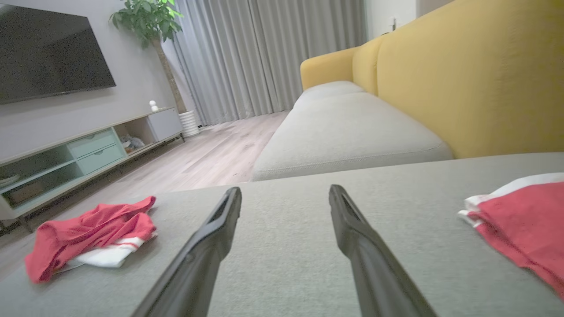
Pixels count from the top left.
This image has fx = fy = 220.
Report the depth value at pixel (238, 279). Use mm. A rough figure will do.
238 millimeters
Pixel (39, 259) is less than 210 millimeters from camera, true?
no
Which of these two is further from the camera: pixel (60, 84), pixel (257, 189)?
pixel (60, 84)
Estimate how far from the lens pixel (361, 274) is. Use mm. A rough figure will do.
71 millimeters
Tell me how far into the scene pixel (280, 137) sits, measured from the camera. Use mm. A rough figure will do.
825 millimeters
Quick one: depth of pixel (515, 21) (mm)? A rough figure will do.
375 millimeters
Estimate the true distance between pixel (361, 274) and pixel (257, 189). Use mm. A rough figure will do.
373 millimeters
